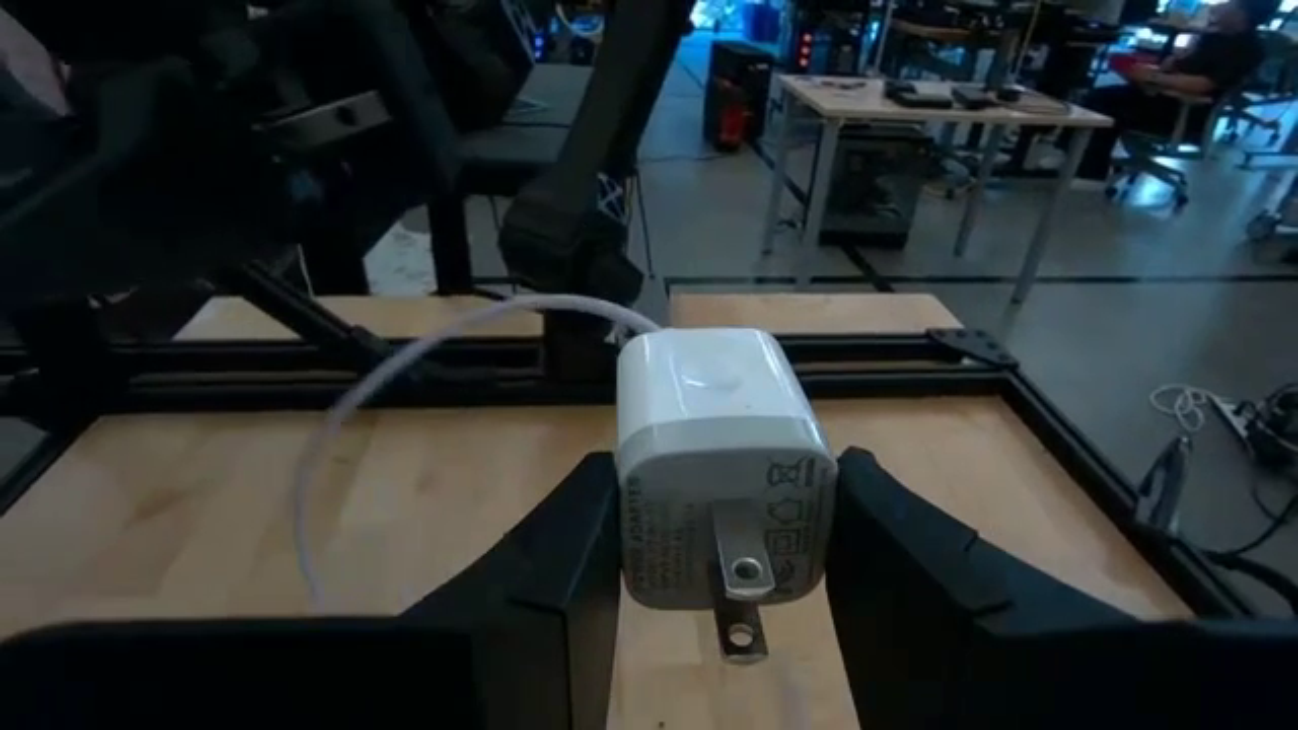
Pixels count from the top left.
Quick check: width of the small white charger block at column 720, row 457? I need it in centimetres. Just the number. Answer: 3.1
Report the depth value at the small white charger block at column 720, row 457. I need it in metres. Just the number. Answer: 0.090
